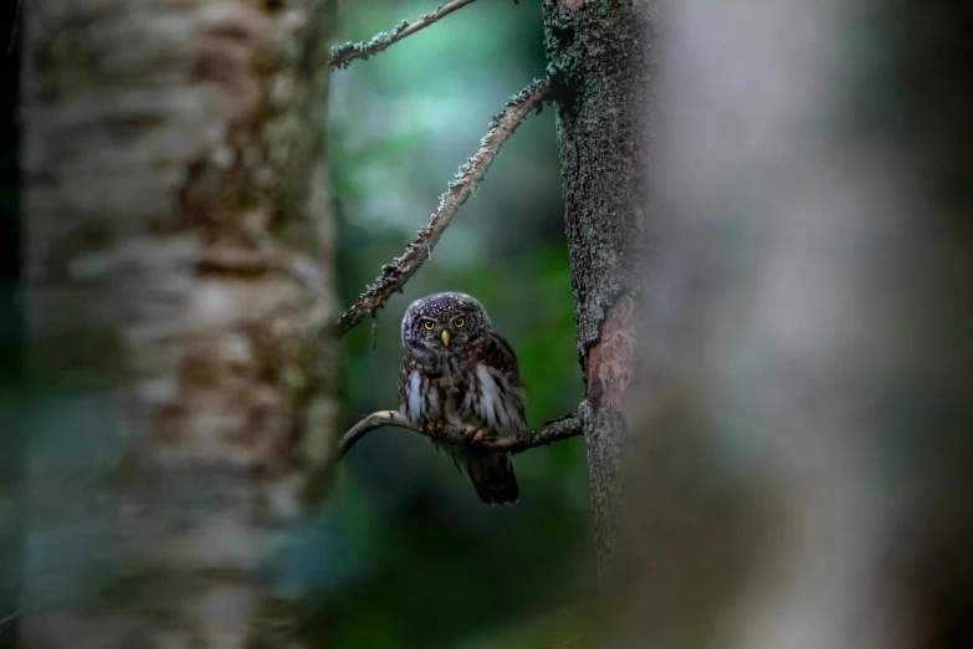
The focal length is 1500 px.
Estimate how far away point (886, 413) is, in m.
0.49
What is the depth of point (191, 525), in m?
0.53
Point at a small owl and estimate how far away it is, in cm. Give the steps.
Pixel: (464, 386)
Opposite edges: (429, 296), (506, 502)
Size in the image = sqrt((506 - 429)^2 + (502 - 296)^2) = 220 px
Actual size ≈ 16.5 cm
Distance from the camera = focal length * actual size / size in the image = 1500 * 16.5 / 220 = 112.5 cm
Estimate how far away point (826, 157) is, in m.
0.49
